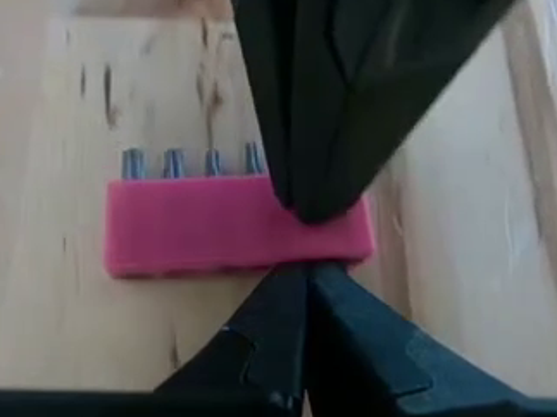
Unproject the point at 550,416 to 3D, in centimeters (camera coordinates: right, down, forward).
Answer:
(1.6, 1.3, 3.6)

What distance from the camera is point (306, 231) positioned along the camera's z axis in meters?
0.099

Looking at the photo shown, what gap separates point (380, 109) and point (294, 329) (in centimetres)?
3.0

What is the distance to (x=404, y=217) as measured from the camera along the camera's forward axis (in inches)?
4.34

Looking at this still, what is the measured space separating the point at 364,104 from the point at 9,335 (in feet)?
0.243

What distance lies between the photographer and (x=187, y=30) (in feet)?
0.387

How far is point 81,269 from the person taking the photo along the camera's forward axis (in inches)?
4.00

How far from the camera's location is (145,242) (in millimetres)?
97

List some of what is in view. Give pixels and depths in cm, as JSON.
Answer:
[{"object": "small pink bit holder", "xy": [237, 224], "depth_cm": 9.9}]

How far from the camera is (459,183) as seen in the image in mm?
113

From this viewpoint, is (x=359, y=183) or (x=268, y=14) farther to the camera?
(x=359, y=183)

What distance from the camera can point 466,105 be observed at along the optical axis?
0.388ft

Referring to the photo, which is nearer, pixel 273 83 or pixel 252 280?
pixel 273 83

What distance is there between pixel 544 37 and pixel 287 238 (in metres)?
0.076

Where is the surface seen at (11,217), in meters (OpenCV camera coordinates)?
(-0.051, 0.002, 0.104)

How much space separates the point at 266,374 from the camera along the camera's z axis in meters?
0.061

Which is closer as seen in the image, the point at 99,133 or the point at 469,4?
the point at 469,4
